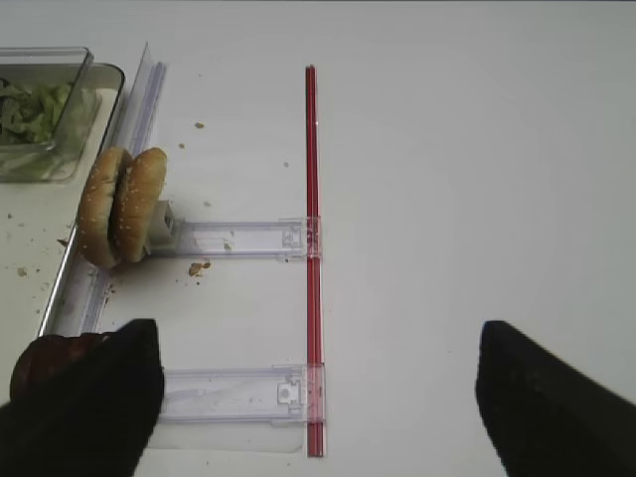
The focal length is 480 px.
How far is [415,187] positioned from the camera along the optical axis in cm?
44.1

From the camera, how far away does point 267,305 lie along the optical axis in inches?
14.57

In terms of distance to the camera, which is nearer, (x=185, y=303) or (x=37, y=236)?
(x=185, y=303)

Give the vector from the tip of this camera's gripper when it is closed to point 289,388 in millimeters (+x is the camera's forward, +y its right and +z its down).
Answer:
(215, -21, 80)

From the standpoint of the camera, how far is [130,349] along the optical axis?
0.10 metres

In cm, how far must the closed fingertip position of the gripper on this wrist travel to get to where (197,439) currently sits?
23.6

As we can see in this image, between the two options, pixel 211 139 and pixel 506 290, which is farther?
pixel 211 139

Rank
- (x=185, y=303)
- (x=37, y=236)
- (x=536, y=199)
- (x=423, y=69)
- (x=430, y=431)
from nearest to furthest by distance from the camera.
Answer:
1. (x=430, y=431)
2. (x=185, y=303)
3. (x=37, y=236)
4. (x=536, y=199)
5. (x=423, y=69)

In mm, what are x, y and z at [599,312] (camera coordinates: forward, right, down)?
(372, 212, 68)

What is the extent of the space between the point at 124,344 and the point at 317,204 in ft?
1.09

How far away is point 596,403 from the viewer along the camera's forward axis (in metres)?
0.08

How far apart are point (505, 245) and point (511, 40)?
298 millimetres

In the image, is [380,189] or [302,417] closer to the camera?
[302,417]

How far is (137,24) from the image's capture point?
581 mm

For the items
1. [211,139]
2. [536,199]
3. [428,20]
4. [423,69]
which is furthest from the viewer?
[428,20]

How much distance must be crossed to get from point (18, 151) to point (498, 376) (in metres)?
0.44

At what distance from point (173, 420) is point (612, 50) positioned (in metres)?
0.60

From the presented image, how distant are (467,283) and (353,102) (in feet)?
0.75

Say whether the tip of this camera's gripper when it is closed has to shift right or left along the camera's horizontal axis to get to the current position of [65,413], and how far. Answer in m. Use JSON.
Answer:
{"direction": "left", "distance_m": 0.041}

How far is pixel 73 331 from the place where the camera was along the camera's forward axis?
355mm

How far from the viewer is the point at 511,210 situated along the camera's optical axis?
0.43 m

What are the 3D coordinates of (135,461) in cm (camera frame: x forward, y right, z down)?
(10.6, -4.0, 5.1)

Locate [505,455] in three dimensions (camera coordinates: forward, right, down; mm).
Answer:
(104, 39, 50)

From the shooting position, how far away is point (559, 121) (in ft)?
1.62

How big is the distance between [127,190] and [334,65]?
0.987 feet

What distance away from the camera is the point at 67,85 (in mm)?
468

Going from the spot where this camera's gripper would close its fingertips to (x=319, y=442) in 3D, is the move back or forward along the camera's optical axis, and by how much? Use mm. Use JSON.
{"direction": "forward", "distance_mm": 195}
